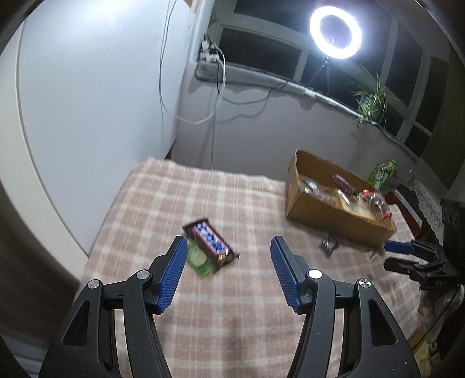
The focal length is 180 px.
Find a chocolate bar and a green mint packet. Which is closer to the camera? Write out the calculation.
Chocolate bar: pixel (200, 231), depth ≈ 22.4 cm
Green mint packet: pixel (202, 264), depth ≈ 20.2 cm
Compare the depths: 20.2 < 22.4
Closer to the camera: green mint packet
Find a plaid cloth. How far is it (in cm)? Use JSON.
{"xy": [230, 323], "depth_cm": 15.6}
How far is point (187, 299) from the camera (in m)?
0.170
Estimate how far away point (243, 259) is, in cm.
22.5
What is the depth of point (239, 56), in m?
1.086
